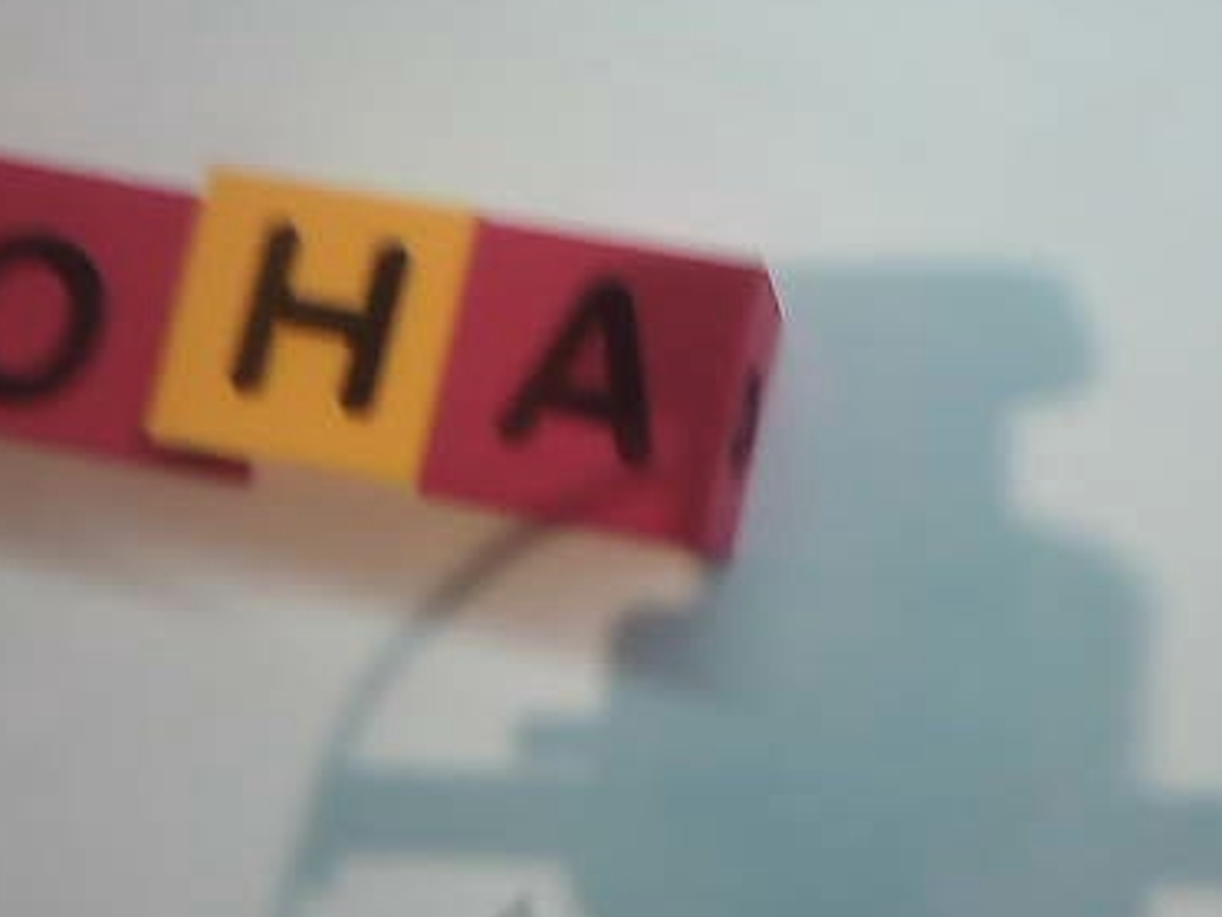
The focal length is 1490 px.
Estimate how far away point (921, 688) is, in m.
0.289
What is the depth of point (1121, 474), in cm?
28.9
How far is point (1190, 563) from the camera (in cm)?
28.6
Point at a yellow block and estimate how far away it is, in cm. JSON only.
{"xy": [316, 310], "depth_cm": 26.0}
